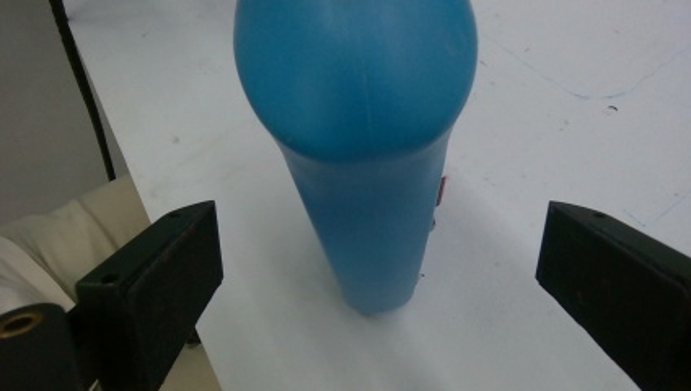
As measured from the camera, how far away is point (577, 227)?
82 millimetres

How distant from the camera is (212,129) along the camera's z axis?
27.8 cm

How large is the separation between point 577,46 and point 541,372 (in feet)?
0.832

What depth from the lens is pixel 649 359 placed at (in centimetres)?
6.7

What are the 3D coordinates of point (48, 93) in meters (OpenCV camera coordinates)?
(-1.151, -0.393, 1.361)

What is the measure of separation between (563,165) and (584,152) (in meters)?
0.019

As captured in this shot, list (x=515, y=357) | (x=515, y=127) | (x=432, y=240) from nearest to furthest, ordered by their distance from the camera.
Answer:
1. (x=515, y=357)
2. (x=432, y=240)
3. (x=515, y=127)

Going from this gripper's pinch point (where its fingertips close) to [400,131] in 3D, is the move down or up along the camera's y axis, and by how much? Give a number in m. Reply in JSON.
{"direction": "up", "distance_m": 0.018}

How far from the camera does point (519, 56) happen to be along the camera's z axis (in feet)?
0.938

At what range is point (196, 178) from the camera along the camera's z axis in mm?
257

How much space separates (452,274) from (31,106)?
5.675ft

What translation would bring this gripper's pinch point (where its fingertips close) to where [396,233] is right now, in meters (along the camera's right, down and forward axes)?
(0.006, 0.005, -0.009)

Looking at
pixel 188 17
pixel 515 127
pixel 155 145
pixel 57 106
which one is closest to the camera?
pixel 515 127

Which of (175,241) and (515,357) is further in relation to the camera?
(515,357)

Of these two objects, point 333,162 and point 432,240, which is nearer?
point 333,162

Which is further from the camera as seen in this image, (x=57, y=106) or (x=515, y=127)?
(x=57, y=106)

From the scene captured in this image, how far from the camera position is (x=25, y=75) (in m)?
1.424

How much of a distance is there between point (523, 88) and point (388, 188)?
0.241 metres

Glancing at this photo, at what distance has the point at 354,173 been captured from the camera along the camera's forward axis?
73mm

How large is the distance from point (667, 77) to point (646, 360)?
11.49 inches

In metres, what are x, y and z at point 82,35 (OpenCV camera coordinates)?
(-0.265, -0.162, 0.354)

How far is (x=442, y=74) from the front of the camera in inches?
2.55

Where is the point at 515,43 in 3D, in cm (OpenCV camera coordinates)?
(14.2, -12.7, 29.4)

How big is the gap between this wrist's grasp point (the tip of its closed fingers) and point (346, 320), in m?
0.108

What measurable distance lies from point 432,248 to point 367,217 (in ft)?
0.439

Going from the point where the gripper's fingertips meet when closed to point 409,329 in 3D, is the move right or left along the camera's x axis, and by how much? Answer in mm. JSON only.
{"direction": "right", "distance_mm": 27}

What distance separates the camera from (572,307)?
85 mm
